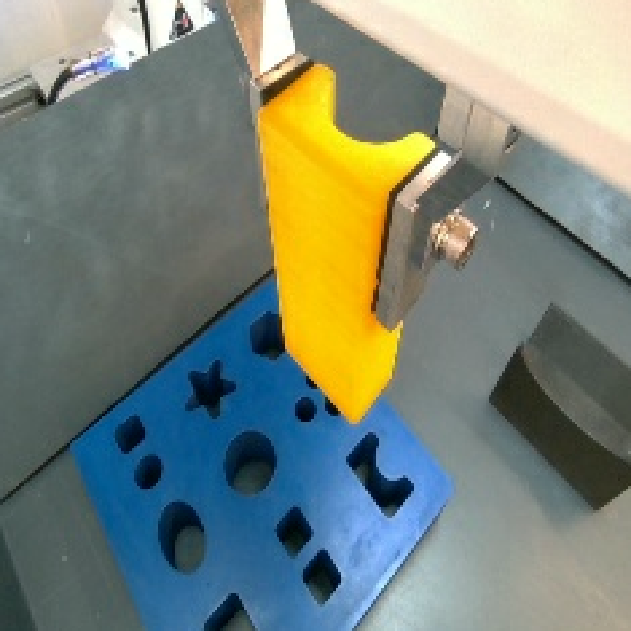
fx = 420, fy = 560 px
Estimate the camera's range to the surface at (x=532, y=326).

48.1 centimeters

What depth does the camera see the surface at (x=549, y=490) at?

39.2 centimeters

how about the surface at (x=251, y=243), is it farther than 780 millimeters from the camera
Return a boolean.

false

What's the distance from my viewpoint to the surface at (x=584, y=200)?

57.9 centimeters

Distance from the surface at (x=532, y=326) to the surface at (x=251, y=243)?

33.0 centimeters

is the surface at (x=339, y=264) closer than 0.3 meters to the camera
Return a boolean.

true

